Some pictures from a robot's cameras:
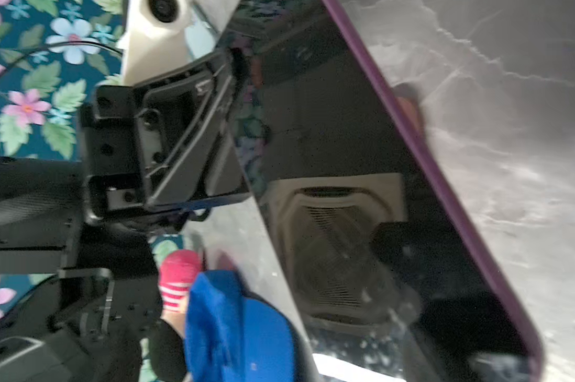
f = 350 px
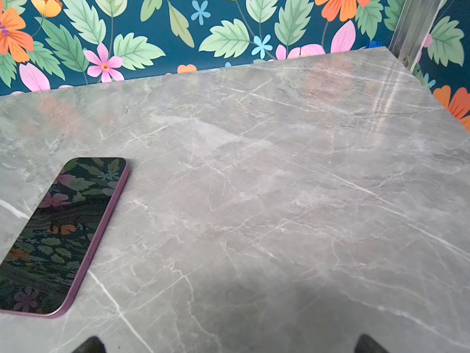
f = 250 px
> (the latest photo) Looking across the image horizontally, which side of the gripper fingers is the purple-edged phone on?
left
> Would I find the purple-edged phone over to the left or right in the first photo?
right
